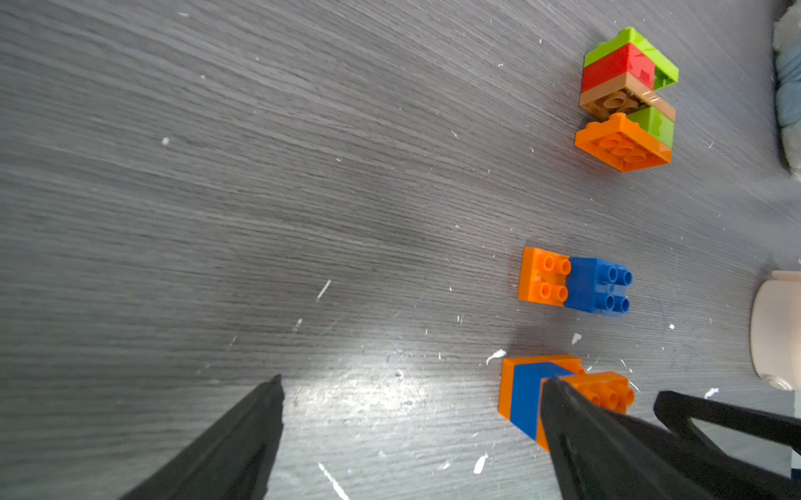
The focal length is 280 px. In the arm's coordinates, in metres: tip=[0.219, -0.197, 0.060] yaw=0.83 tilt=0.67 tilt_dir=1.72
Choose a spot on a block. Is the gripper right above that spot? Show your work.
Block: pixel (546, 266)
Where the gripper would land: (365, 354)
Offset right in the image ≈ 0.114 m
Offset up in the image ≈ 0.038 m
Image right, in the arm's axes = (cos(yaw), sin(yaw)) = (cos(0.83), sin(0.83)) = (0.675, 0.738)
Image up, in the arm's axes = (-sin(yaw), cos(yaw)) = (-0.738, 0.675)
Move = offset right × image right + offset up × image up = 0.114 × (0.675, 0.738) + 0.038 × (-0.738, 0.675) = (0.049, 0.110) m
Target = tip + move = (0.219, -0.197) + (0.049, 0.110) = (0.268, -0.087) m
Length of the move = √(0.049² + 0.110²) = 0.120 m
Lined up (within 0.02 m)? 0.120 ≥ 0.02, so no
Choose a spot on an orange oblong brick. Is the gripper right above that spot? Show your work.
Orange oblong brick: pixel (605, 388)
Where the gripper would land: (365, 354)
Offset right in the image ≈ 0.123 m
Offset up in the image ≈ -0.023 m
Image right, in the arm's axes = (cos(yaw), sin(yaw)) = (cos(0.83), sin(0.83)) = (0.675, 0.738)
Image up, in the arm's axes = (-sin(yaw), cos(yaw)) = (-0.738, 0.675)
Move = offset right × image right + offset up × image up = 0.123 × (0.675, 0.738) + (-0.023) × (-0.738, 0.675) = (0.100, 0.075) m
Target = tip + move = (0.219, -0.197) + (0.100, 0.075) = (0.319, -0.122) m
Length of the move = √(0.100² + 0.075²) = 0.125 m
Lined up (within 0.02 m)? 0.125 ≥ 0.02, so no
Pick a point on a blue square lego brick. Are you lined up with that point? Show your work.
Blue square lego brick: pixel (599, 280)
Where the gripper would land: (365, 354)
Offset right in the image ≈ 0.138 m
Offset up in the image ≈ 0.030 m
Image right, in the arm's axes = (cos(yaw), sin(yaw)) = (cos(0.83), sin(0.83)) = (0.675, 0.738)
Image up, in the arm's axes = (-sin(yaw), cos(yaw)) = (-0.738, 0.675)
Move = offset right × image right + offset up × image up = 0.138 × (0.675, 0.738) + 0.030 × (-0.738, 0.675) = (0.071, 0.122) m
Target = tip + move = (0.219, -0.197) + (0.071, 0.122) = (0.290, -0.075) m
Length of the move = √(0.071² + 0.122²) = 0.141 m
Lined up (within 0.02 m)? 0.141 ≥ 0.02, so no
